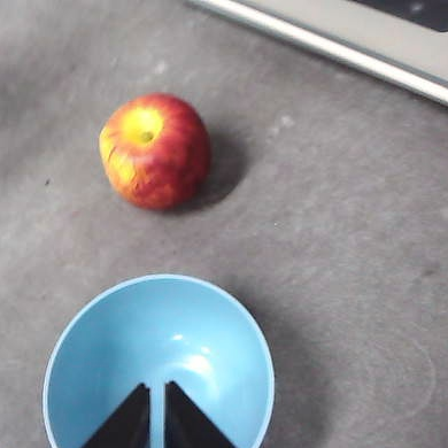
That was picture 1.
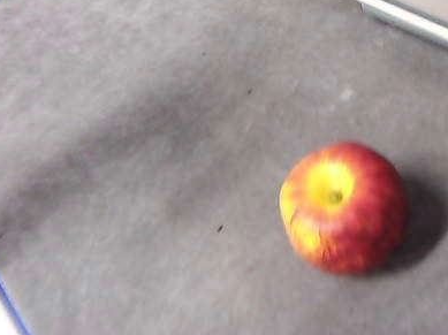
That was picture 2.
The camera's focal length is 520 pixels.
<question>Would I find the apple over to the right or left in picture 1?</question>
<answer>left</answer>
